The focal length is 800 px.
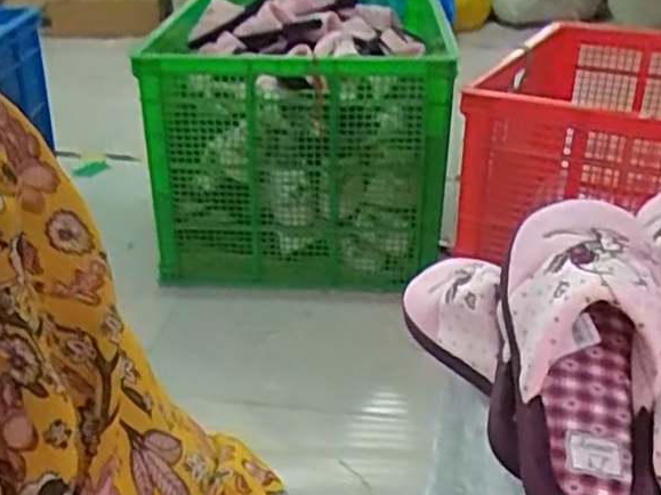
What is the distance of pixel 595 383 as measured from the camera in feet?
1.65

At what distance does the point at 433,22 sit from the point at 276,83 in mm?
474

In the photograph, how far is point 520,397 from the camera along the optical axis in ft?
1.64

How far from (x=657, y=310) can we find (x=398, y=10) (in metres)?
1.66

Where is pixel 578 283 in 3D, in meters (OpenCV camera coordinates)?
(0.149, 0.022, 0.488)

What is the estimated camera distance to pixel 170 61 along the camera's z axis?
1.54m

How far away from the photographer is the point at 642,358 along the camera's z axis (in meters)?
0.49

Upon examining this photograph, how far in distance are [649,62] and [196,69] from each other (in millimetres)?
920

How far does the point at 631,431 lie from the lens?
49.7 cm

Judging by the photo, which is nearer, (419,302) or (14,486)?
(14,486)

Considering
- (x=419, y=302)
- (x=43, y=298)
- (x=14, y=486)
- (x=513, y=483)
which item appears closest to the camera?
(x=14, y=486)

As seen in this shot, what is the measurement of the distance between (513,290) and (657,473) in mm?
140

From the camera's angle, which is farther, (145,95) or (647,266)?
(145,95)

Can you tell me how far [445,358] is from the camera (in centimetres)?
64.6

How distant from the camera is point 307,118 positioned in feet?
5.08

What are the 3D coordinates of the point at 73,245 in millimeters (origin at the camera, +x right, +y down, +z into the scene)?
(-85, -1, 265)

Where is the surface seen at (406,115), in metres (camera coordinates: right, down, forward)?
(0.146, -0.252, 1.551)

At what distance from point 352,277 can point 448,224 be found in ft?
0.75

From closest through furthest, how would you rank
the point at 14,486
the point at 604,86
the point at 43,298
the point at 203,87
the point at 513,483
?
the point at 14,486
the point at 43,298
the point at 513,483
the point at 203,87
the point at 604,86

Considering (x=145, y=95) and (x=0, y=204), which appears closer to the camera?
(x=0, y=204)

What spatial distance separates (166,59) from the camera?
5.039 ft

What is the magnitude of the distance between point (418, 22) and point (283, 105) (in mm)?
522

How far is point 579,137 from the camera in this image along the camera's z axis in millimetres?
1267
